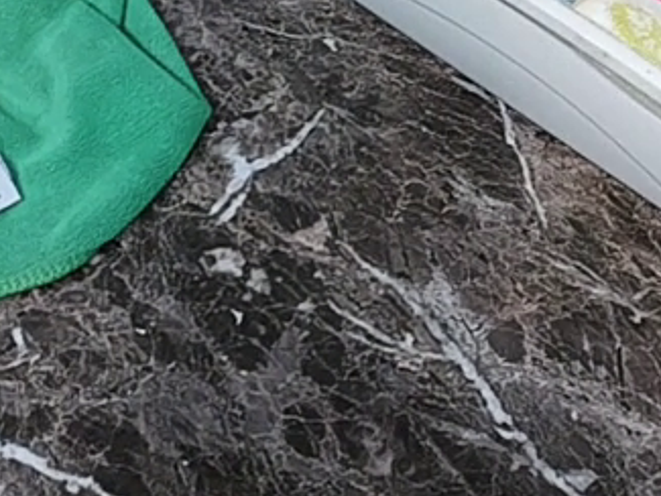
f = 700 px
| the spot at pixel (373, 295) depth (from camera) (inches) | 10.3 |
| the spot at pixel (314, 312) z distance from camera (inches) | 10.0 |
| the spot at pixel (41, 49) observed depth (inches) | 10.7 |
